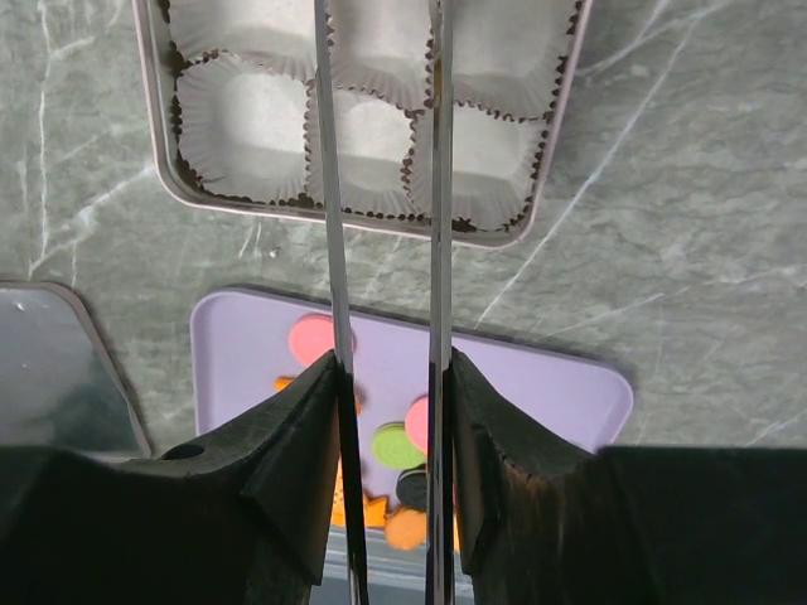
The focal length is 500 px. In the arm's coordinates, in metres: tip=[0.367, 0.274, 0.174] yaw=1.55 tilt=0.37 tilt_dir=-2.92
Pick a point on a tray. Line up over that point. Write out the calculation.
Tray: at (158, 59)
Where the gripper would land: (426, 220)
Offset right in the picture ≈ -0.121 m
Offset up in the picture ≈ 0.075 m
Picture right, in the arm's axes = (cos(yaw), sin(yaw)) = (cos(1.55), sin(1.55)) = (0.021, 1.000)
Picture up, in the arm's axes = (-sin(yaw), cos(yaw)) = (-1.000, 0.021)
Move = offset right · picture right + offset up · picture up = -0.121 · (0.021, 1.000) + 0.075 · (-1.000, 0.021) = (-0.078, -0.119) m
New position = tip + move = (0.367, 0.274) + (-0.078, -0.119) = (0.289, 0.155) m
Length of the move = √((-0.078)² + (-0.119)²) = 0.142 m
Lined up to begin with (within 0.02 m)? 0.142 ≥ 0.02, so no
